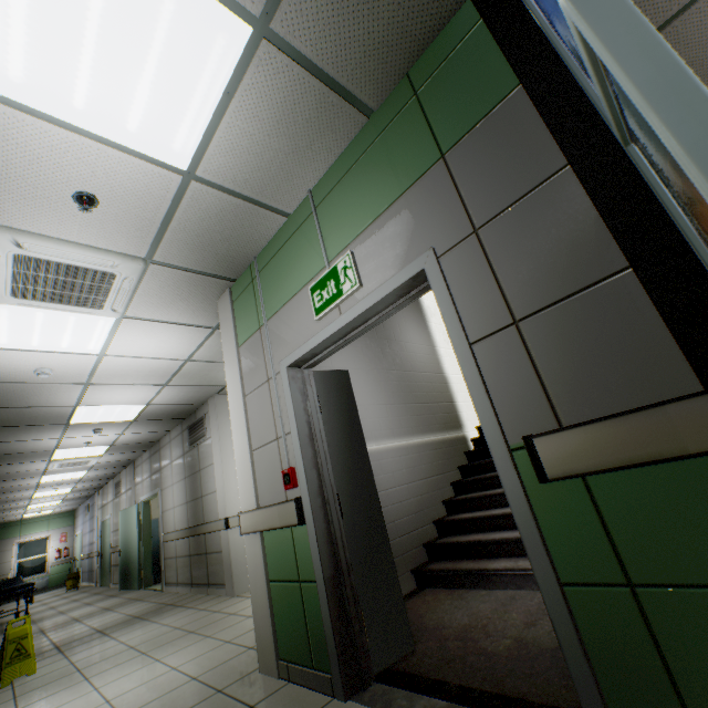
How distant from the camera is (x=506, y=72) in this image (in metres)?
1.65

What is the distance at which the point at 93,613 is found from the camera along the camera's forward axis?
7176mm

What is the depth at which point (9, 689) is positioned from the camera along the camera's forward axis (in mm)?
3760

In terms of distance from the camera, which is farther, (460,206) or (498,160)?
(460,206)

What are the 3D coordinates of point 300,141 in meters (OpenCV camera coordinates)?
(-0.36, -1.41, 2.34)

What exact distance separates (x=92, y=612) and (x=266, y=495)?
774 centimetres

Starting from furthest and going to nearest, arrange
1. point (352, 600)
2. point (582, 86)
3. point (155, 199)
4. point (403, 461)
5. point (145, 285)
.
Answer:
point (403, 461), point (145, 285), point (155, 199), point (352, 600), point (582, 86)

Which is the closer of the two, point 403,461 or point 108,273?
point 108,273

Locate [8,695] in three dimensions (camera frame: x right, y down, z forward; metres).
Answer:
(-3.51, 3.47, 3.60)

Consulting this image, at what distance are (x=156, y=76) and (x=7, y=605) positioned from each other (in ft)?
68.4

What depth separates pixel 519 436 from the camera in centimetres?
149

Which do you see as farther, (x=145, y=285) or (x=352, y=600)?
(x=145, y=285)

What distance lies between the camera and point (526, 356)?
4.89 ft

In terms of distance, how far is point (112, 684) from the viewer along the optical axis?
320cm

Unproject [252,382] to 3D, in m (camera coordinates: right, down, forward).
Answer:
(-0.91, 0.25, 3.18)

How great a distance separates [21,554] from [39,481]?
10.4 m

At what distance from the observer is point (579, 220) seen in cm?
139

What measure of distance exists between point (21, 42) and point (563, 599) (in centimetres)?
325

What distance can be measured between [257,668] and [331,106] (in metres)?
4.08

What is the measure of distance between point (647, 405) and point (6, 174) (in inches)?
134

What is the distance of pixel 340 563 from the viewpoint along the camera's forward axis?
7.71 ft

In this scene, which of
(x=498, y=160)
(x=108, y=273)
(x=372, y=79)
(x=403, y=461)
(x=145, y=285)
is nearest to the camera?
(x=498, y=160)

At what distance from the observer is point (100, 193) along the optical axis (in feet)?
7.72
